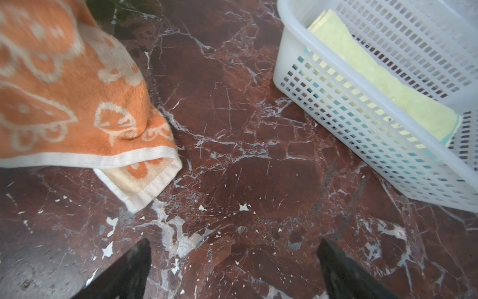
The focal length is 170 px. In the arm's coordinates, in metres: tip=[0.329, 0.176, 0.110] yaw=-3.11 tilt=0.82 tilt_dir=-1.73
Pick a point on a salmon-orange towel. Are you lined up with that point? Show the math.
Salmon-orange towel: pixel (80, 116)
Where the gripper would land if lowered vertically: (212, 230)
Gap right in the picture ≈ -0.138 m
Gap up in the picture ≈ 0.102 m
Picture right, in the arm's axes = (cos(yaw), sin(yaw)) = (cos(-3.11), sin(-3.11)) = (-1.000, -0.032)
Picture up, in the arm's axes = (-sin(yaw), cos(yaw)) = (0.032, -1.000)
Move = gap right × picture right + gap up × picture up = -0.138 × (-1.000, -0.032) + 0.102 × (0.032, -1.000) = (0.141, -0.098) m
New position = tip + move = (0.329, 0.176) + (0.141, -0.098) = (0.470, 0.078) m
Length of the move = √(0.141² + (-0.098)²) = 0.172 m
Lined up (within 0.02 m)? 0.172 ≥ 0.02, so no
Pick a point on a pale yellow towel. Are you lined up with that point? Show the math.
Pale yellow towel: pixel (430, 113)
Where the gripper would land if lowered vertically: (212, 230)
Gap right in the picture ≈ 0.316 m
Gap up in the picture ≈ 0.146 m
Picture right, in the arm's axes = (cos(yaw), sin(yaw)) = (cos(-3.11), sin(-3.11)) = (-1.000, -0.032)
Picture up, in the arm's axes = (-sin(yaw), cos(yaw)) = (0.032, -1.000)
Move = gap right × picture right + gap up × picture up = 0.316 × (-1.000, -0.032) + 0.146 × (0.032, -1.000) = (-0.311, -0.156) m
New position = tip + move = (0.329, 0.176) + (-0.311, -0.156) = (0.018, 0.020) m
Length of the move = √((-0.311)² + (-0.156)²) = 0.348 m
Lined up (within 0.02 m)? 0.348 ≥ 0.02, so no
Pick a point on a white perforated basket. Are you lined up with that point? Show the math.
White perforated basket: pixel (417, 37)
Where the gripper would land if lowered vertically: (212, 230)
Gap right in the picture ≈ 0.328 m
Gap up in the picture ≈ 0.274 m
Picture right, in the arm's axes = (cos(yaw), sin(yaw)) = (cos(-3.11), sin(-3.11)) = (-1.000, -0.032)
Picture up, in the arm's axes = (-sin(yaw), cos(yaw)) = (0.032, -1.000)
Move = gap right × picture right + gap up × picture up = 0.328 × (-1.000, -0.032) + 0.274 × (0.032, -1.000) = (-0.319, -0.284) m
New position = tip + move = (0.329, 0.176) + (-0.319, -0.284) = (0.010, -0.108) m
Length of the move = √((-0.319)² + (-0.284)²) = 0.427 m
Lined up (within 0.02 m)? 0.427 ≥ 0.02, so no
